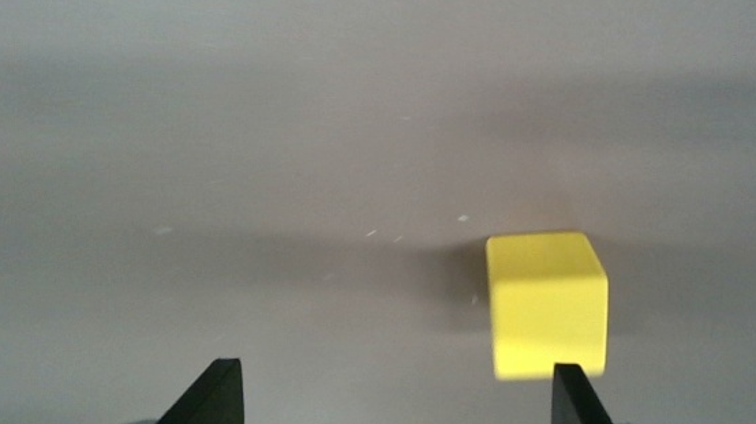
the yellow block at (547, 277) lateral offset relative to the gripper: Right 6 centimetres
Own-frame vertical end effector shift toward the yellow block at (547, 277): Up
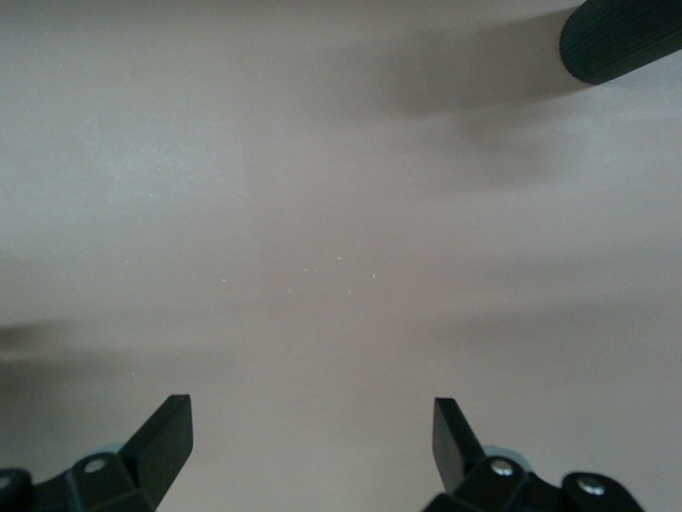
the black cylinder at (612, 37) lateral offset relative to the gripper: Right 26 centimetres
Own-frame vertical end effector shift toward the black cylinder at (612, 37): Up
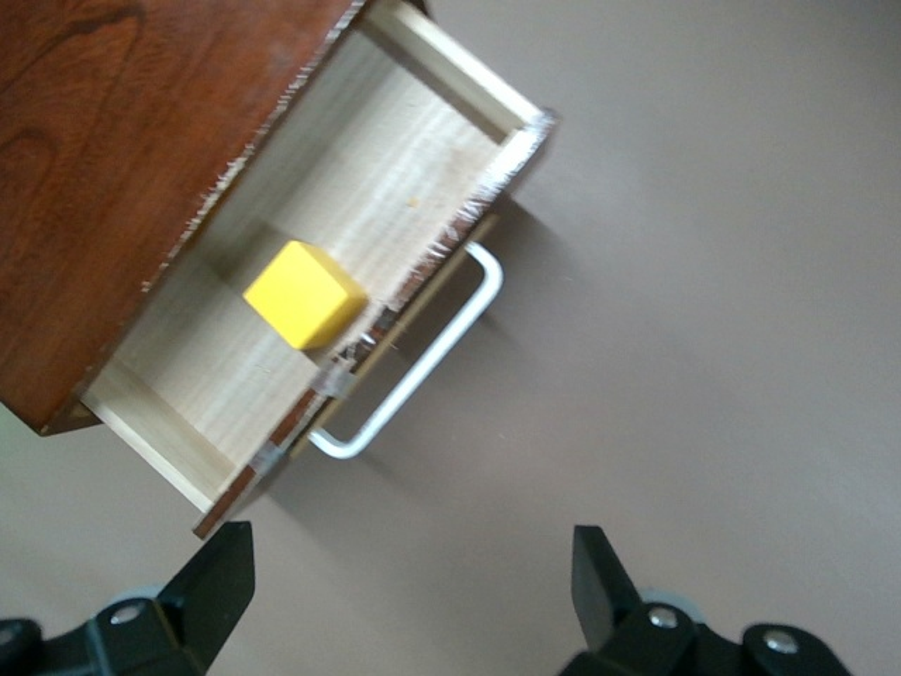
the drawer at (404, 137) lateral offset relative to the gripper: Left 2 centimetres
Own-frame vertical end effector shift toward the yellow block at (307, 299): Up
